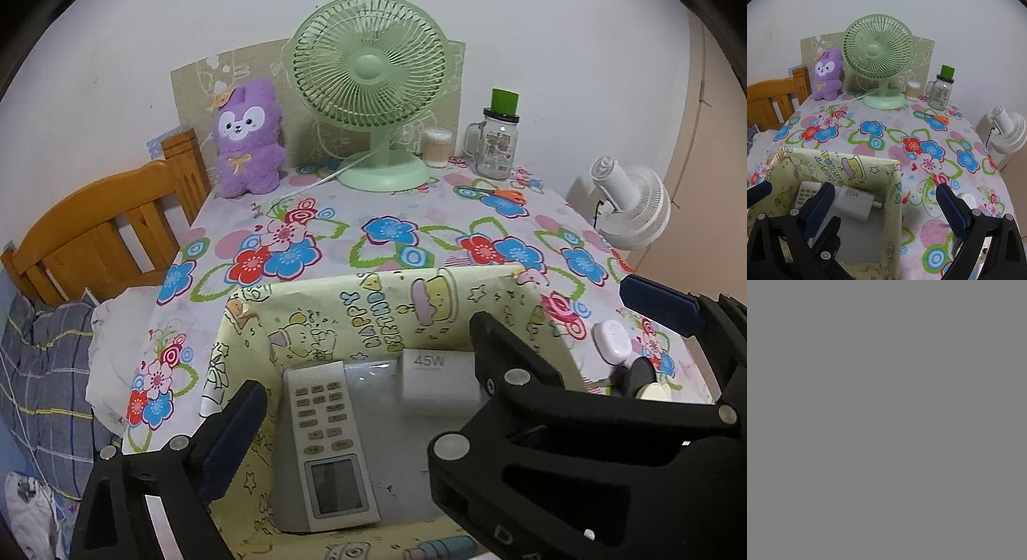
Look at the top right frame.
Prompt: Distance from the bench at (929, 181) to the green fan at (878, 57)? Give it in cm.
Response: 33.5 cm

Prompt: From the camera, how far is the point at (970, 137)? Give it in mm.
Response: 401 mm

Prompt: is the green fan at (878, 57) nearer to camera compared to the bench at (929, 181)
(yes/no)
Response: No

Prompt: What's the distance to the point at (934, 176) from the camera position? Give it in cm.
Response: 27.2 cm

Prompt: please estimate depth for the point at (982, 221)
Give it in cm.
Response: 5.2 cm

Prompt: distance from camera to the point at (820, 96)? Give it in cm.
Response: 47.9 cm

